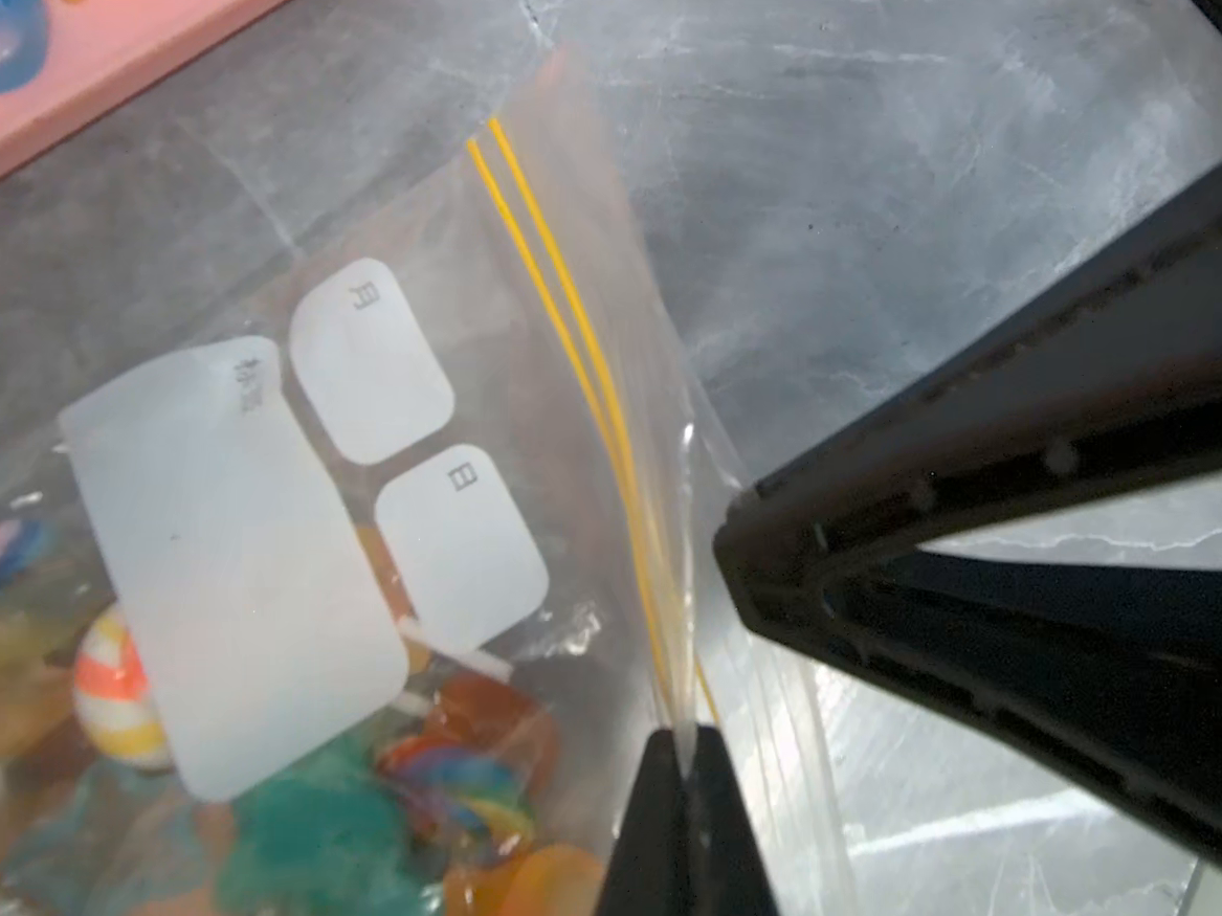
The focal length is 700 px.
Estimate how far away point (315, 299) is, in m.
0.13
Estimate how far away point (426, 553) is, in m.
0.12
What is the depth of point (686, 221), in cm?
15.8
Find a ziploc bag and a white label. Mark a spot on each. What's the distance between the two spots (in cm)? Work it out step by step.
Ziploc bag: at (204, 715), depth ≈ 10.0 cm
White label: at (261, 620), depth ≈ 10.7 cm
Gap in the image plane ≈ 1.1 cm
Depth gap = 10.7 − 10.0 = 0.7 cm
Straight-line distance = √(gap in the image plane² + depth gap²) = √(1.1² + 0.7²) = 1.3 cm
